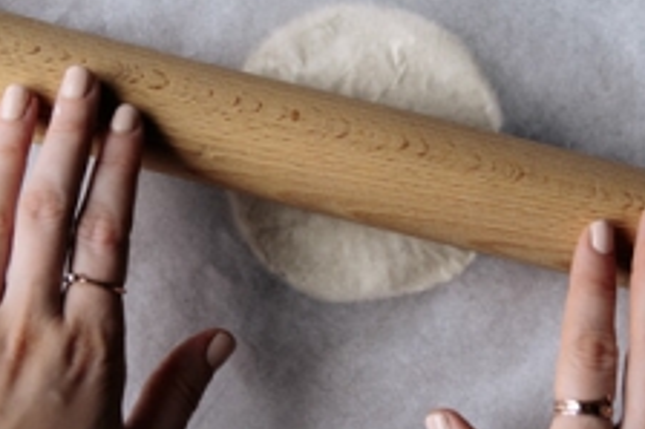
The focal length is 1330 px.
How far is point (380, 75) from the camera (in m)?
0.717
